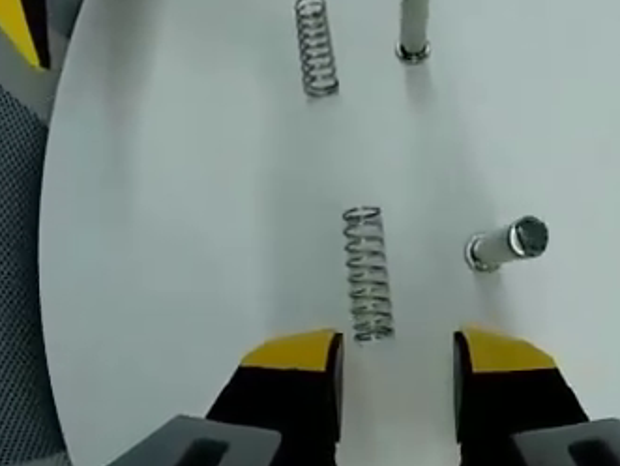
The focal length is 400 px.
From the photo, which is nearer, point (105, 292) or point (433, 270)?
point (433, 270)

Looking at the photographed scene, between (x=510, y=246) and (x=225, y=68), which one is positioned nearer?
(x=510, y=246)

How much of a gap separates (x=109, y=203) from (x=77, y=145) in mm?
48

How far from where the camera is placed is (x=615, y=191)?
13.7 centimetres

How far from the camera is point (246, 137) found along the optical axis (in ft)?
0.580

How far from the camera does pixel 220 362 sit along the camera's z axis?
16.5 cm

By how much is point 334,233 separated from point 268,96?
7.2 cm

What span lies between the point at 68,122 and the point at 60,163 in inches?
1.02

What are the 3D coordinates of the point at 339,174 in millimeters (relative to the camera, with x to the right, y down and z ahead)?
(13, -24, 165)

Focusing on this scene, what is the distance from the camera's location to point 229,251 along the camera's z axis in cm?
17.0

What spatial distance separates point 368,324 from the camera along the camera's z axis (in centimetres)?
15.4

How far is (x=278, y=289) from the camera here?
16.4 centimetres

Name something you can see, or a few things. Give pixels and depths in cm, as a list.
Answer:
- spring (366, 272): 15.7 cm

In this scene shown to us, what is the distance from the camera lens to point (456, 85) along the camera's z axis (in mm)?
159

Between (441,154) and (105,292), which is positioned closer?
(441,154)

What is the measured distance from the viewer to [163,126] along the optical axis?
0.188 m

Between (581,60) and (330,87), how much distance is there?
12.7 cm

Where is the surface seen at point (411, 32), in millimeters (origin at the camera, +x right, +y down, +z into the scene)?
(41, -84, 147)
